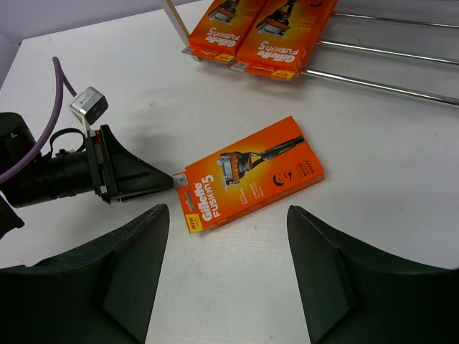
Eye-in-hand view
Hey, is the orange cardboard razor box located at (271,164) within 39cm of your fingertips right now? yep
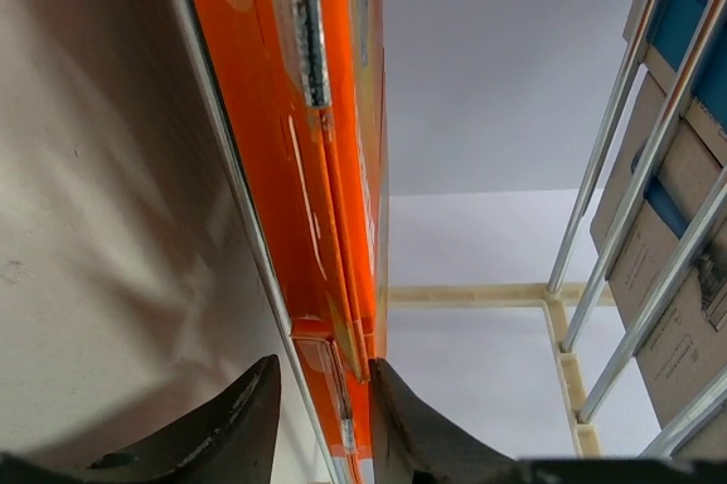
Hey, is the orange cardboard razor box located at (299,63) within 21cm of your fingertips right now? yep
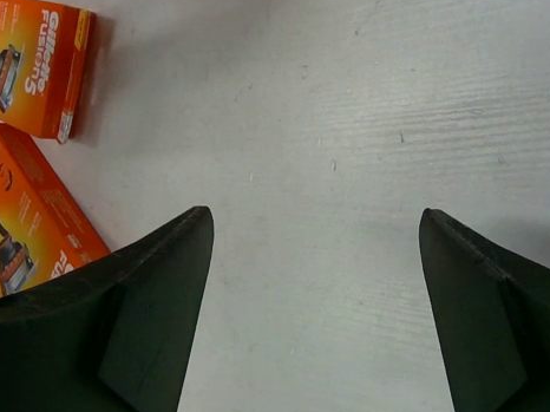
Hey, is the orange box located at (15,64) within 20cm of your fingertips right now? nope
